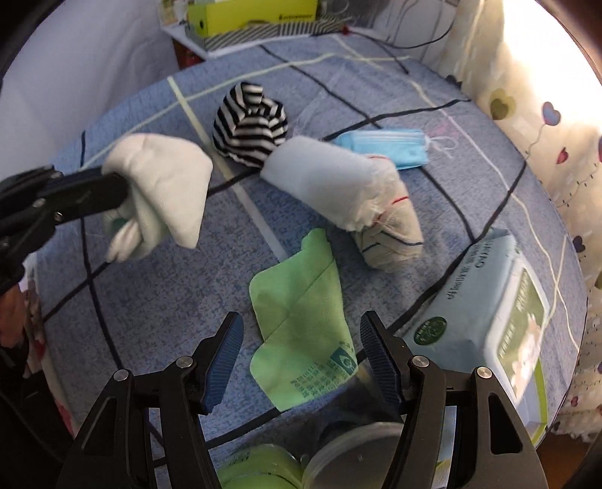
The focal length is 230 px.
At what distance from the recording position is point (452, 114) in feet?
0.812

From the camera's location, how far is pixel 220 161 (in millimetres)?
182

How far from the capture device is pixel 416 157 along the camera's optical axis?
0.175m

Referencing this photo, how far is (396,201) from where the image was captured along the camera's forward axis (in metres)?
0.131

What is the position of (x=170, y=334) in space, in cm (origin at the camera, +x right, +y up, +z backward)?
(-9.1, -5.5, -13.7)

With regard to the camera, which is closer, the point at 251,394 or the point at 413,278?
the point at 251,394

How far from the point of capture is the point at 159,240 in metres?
0.103

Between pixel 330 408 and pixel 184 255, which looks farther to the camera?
pixel 184 255

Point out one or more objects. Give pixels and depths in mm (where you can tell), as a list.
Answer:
- green cloth [301,301]: 139 mm
- striped black-and-white sock [248,120]: 164 mm
- blue face mask [387,147]: 161 mm
- green lid [256,470]
- round container [349,462]
- rolled sock [391,233]: 129 mm

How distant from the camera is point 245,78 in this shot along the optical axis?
23.0 centimetres

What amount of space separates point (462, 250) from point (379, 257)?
102 millimetres

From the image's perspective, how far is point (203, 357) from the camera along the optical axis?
0.255 ft

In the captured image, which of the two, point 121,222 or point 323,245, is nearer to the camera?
point 121,222

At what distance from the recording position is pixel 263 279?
0.500ft

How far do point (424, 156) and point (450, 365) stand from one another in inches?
6.94

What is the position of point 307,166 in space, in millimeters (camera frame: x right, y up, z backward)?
(4, 59, -144)

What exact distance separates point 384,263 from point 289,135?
14.6 cm

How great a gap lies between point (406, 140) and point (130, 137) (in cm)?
20.2
